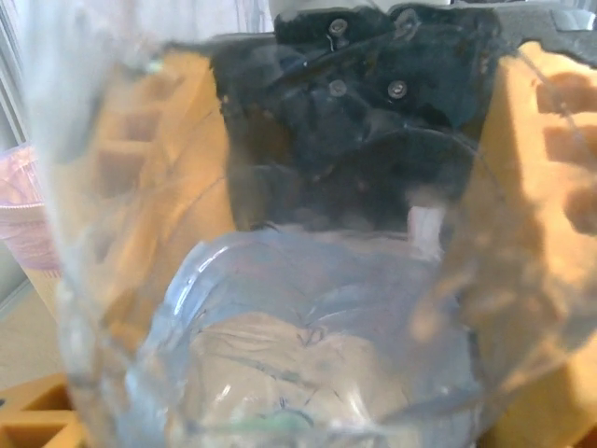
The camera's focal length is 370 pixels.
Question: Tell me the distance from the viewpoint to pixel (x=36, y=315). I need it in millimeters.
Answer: 655 mm

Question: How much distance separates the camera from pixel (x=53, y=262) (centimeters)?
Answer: 40.9 cm

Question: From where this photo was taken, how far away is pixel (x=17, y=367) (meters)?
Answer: 0.559 m

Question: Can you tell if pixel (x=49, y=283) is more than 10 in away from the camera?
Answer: yep

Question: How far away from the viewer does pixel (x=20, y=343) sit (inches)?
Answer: 23.5 in

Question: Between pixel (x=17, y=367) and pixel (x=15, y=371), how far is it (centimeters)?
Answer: 1.0 cm

